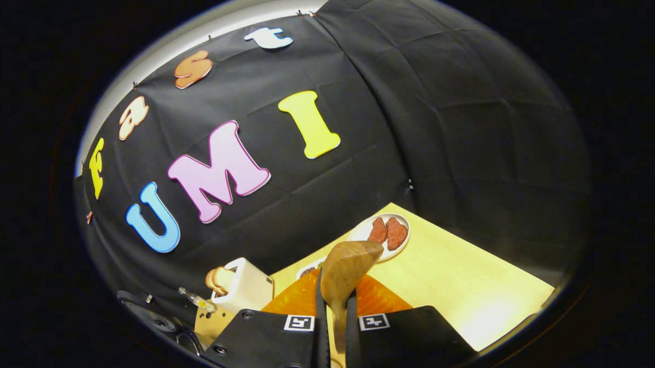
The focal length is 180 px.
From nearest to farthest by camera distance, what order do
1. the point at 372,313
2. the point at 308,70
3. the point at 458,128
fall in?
the point at 372,313
the point at 458,128
the point at 308,70

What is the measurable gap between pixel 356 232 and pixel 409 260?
21.8 cm

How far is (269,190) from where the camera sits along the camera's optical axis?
0.620 metres

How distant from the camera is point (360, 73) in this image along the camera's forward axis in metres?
0.666

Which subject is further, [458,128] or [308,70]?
[308,70]

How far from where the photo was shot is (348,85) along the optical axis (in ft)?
2.176

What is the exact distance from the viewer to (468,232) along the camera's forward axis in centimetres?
65.6

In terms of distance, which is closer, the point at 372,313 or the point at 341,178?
the point at 372,313

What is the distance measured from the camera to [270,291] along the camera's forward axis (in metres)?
0.444

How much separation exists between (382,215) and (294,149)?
1.349 feet

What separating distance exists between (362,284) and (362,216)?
0.683m

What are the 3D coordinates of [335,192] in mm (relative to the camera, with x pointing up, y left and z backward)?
(-38, -32, -704)

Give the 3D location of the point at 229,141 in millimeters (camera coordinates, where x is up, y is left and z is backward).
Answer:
(180, 359, -549)

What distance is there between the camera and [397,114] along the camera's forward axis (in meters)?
0.675

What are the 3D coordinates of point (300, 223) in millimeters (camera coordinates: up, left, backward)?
(-179, 108, -671)

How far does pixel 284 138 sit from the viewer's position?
0.615 meters

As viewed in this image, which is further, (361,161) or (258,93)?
(361,161)

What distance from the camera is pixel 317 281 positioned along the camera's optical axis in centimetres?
10.4

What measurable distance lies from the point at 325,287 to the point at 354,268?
2.2 cm

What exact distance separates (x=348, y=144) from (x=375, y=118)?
0.684 ft

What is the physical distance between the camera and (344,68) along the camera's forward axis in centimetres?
64.4

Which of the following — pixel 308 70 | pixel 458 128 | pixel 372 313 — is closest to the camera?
pixel 372 313

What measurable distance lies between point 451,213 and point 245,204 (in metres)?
0.955
